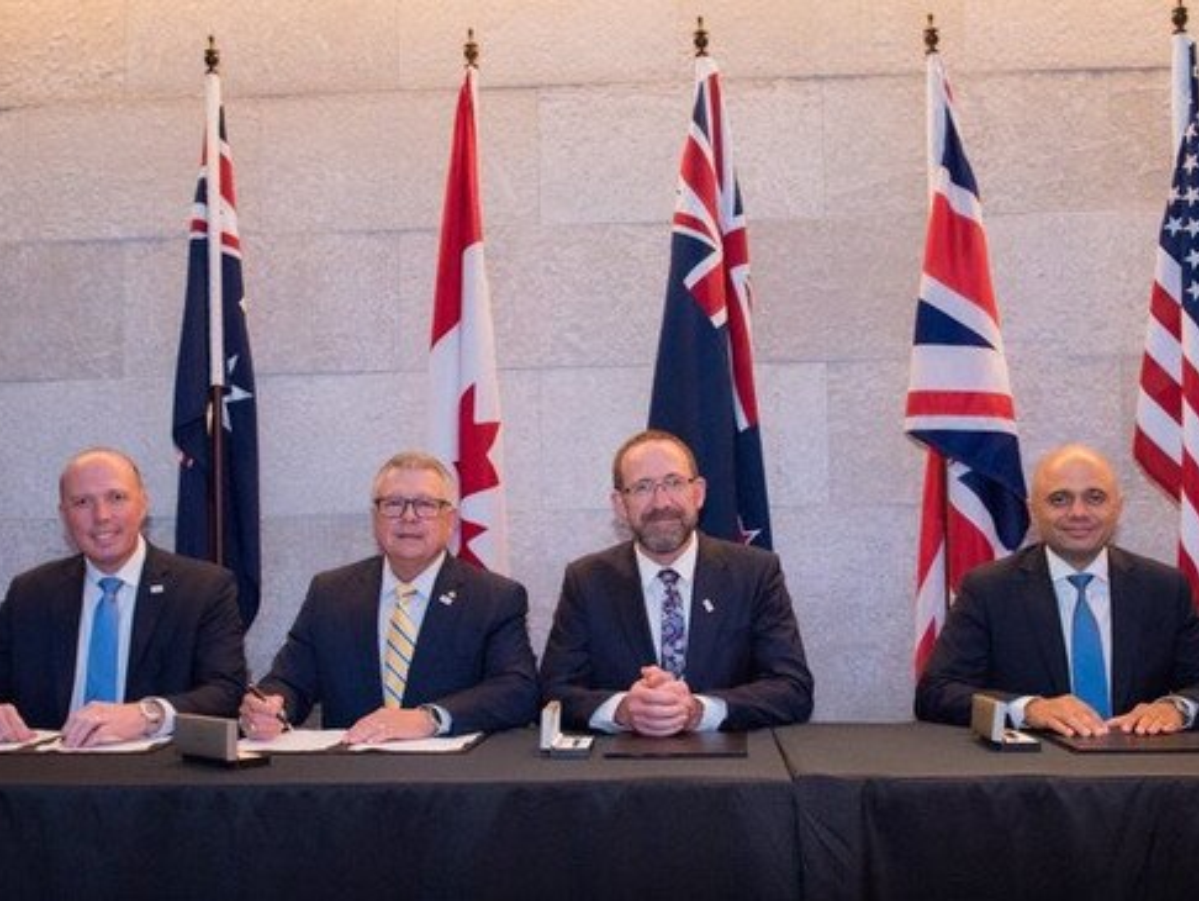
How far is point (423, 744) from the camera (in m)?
3.129
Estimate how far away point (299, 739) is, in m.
3.222
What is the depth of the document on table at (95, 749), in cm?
318.9
